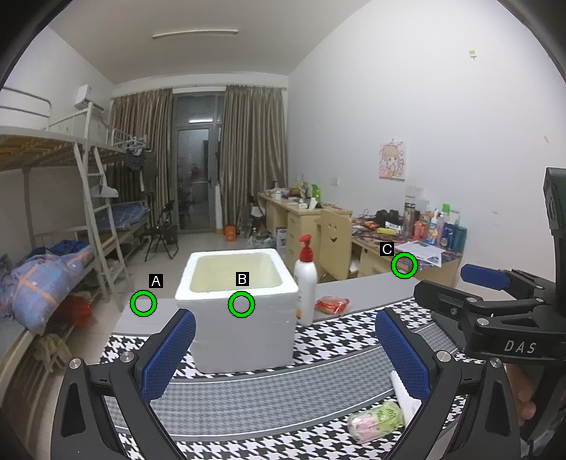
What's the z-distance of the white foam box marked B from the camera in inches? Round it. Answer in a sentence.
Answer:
Measured from the camera, the white foam box marked B is 11 inches away.
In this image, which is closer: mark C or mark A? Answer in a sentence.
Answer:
Of mark C and mark A, the lower depth value goes to mark A.
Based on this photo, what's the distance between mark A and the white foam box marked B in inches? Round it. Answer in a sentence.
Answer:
Between mark A and the white foam box marked B, the distance is 15 inches.
